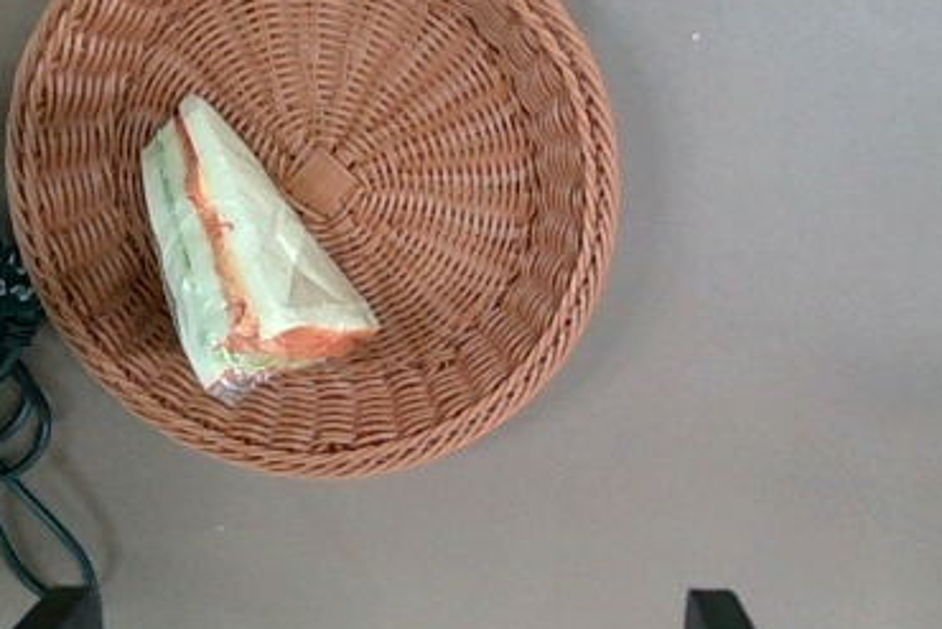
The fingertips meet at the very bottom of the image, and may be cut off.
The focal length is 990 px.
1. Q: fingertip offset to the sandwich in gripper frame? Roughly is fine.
left 8 centimeters, up 0 centimeters, forward 26 centimeters
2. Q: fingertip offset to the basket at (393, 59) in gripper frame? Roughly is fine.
left 3 centimeters, up 11 centimeters, forward 34 centimeters
